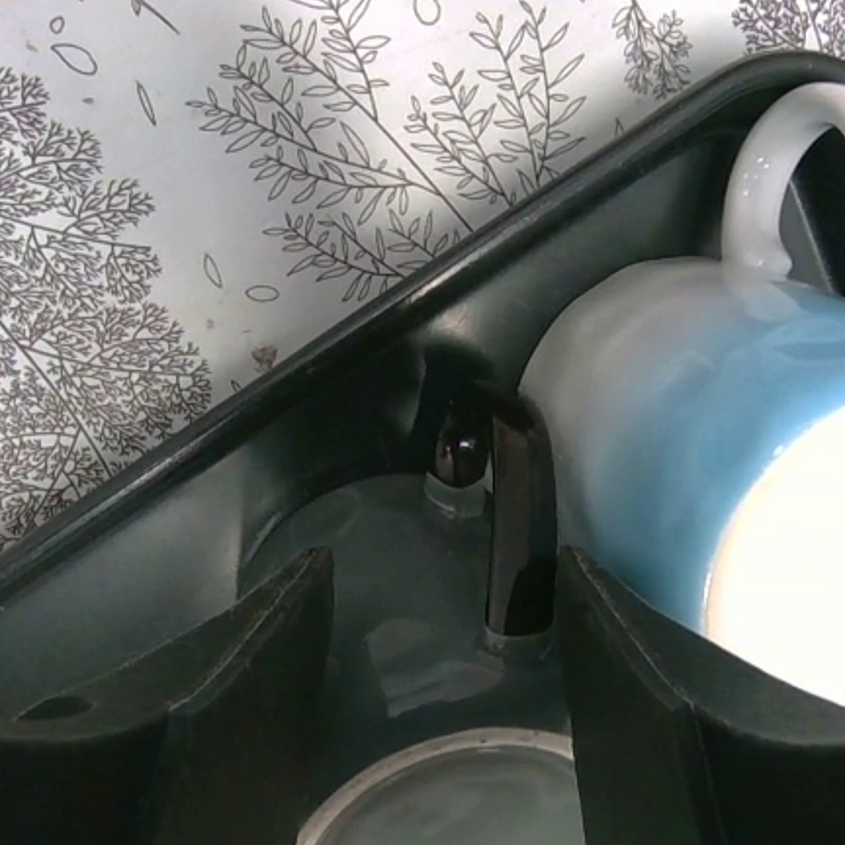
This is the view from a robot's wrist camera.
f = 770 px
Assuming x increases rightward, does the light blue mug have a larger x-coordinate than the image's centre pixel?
yes

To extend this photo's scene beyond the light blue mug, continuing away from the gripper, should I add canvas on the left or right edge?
right

